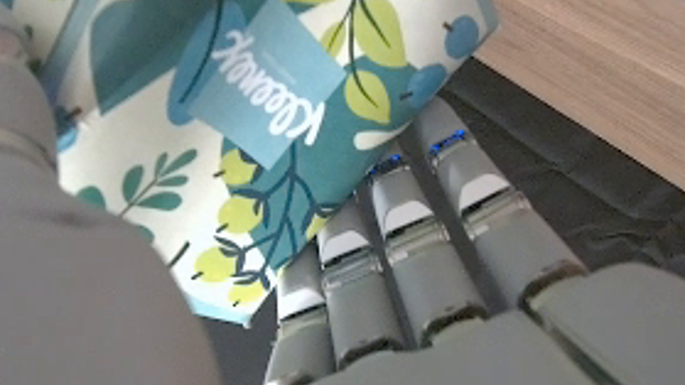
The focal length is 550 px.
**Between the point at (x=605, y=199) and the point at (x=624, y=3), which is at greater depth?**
point at (x=605, y=199)

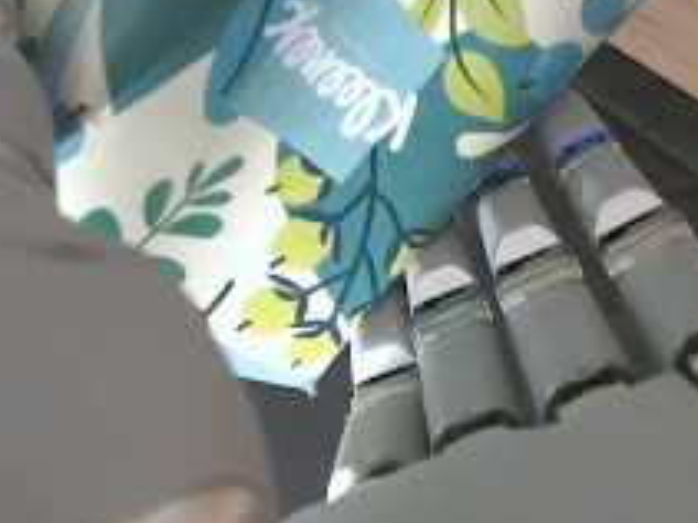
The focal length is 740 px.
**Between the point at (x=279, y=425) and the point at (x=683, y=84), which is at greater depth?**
point at (x=279, y=425)

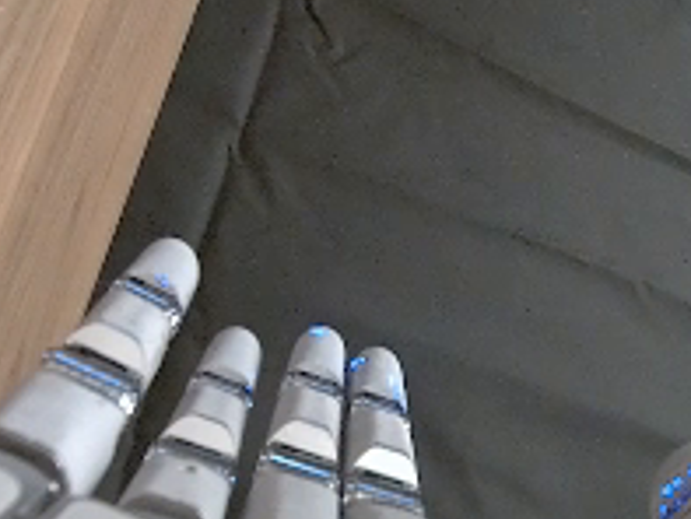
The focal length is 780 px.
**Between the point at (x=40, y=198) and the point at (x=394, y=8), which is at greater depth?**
point at (x=394, y=8)

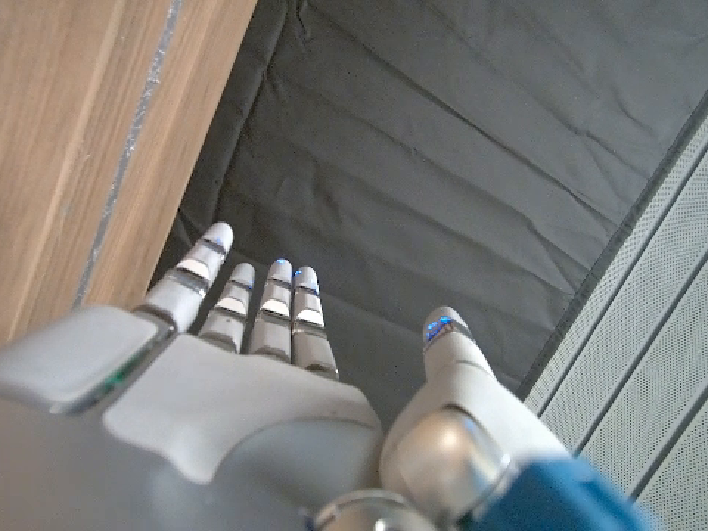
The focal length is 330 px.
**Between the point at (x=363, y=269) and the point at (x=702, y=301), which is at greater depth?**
point at (x=702, y=301)

